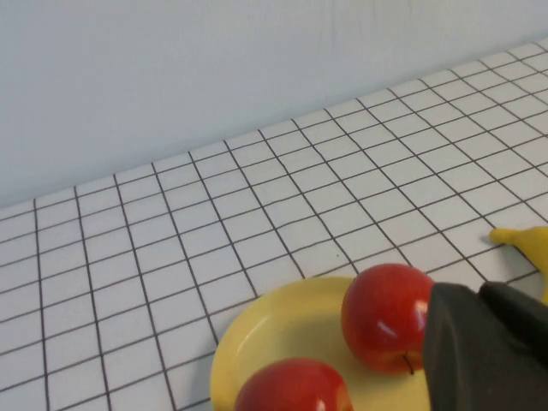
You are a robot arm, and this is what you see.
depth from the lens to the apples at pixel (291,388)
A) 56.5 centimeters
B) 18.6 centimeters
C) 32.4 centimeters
C
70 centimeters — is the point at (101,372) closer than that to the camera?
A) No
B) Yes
B
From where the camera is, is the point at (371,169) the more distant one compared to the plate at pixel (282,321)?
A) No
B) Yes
B
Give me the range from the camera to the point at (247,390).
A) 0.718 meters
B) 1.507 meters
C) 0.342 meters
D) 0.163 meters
C
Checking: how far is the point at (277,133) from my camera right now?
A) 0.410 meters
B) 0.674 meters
B
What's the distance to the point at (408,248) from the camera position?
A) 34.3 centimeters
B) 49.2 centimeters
B
